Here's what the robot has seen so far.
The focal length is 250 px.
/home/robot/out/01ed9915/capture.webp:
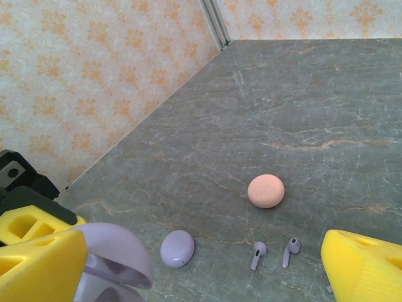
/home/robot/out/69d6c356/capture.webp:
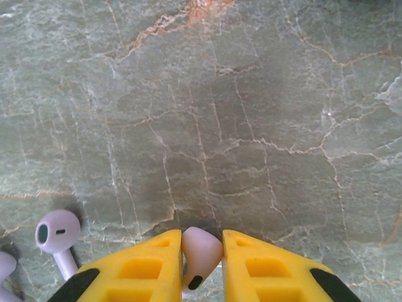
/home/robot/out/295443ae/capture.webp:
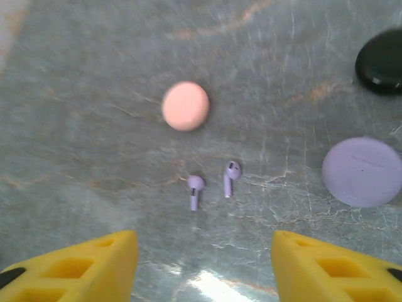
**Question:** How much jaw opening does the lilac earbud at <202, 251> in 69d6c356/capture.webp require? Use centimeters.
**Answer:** About 1.2 cm

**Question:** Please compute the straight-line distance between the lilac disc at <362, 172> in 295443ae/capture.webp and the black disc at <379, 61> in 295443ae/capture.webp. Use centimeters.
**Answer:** About 8.0 cm

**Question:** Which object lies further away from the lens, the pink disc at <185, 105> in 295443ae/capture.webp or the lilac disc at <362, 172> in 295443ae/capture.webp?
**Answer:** The pink disc

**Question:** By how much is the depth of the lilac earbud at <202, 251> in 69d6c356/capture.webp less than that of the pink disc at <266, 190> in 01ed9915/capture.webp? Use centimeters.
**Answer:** 24.4 cm

